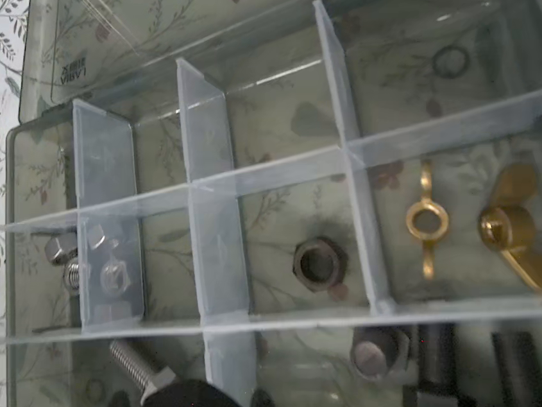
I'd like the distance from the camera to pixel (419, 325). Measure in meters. 0.206 meters or so.
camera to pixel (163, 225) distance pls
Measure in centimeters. It's about 27.4 centimeters away.
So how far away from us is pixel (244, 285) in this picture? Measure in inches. Roughly 9.6 inches.
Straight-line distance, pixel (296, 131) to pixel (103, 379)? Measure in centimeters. Best guess: 19.6 centimeters.
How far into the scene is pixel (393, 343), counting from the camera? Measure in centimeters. It's 20.4 centimeters away.
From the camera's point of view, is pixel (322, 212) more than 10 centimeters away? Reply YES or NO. YES.
